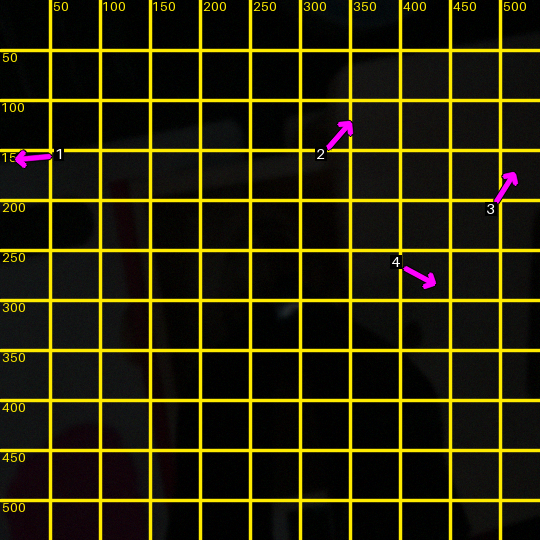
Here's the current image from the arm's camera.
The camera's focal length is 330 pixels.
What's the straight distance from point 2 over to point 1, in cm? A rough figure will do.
Straight line: 21 cm.
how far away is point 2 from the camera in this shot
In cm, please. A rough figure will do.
Close to 11 cm.
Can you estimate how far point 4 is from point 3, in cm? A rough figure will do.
Around 4 cm.
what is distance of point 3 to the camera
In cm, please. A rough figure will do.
I'd estimate 12 cm.
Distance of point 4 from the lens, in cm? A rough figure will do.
It's about 12 cm away.
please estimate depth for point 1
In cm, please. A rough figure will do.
Point 1 sits about 20 cm away.
